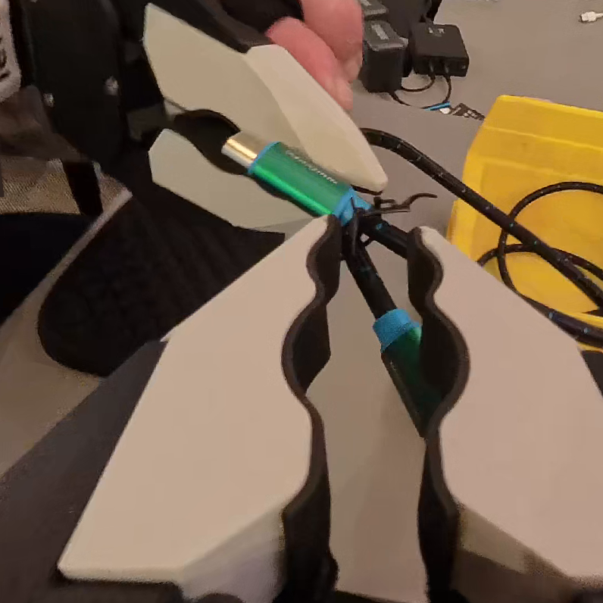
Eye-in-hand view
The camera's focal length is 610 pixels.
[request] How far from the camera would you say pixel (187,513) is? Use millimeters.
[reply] I'd say 72mm.
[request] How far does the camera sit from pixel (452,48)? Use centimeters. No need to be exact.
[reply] I'd estimate 77cm.
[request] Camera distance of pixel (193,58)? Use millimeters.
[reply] 194mm, roughly.
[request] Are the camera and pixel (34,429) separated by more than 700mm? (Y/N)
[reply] N
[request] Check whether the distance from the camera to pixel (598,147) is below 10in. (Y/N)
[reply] N
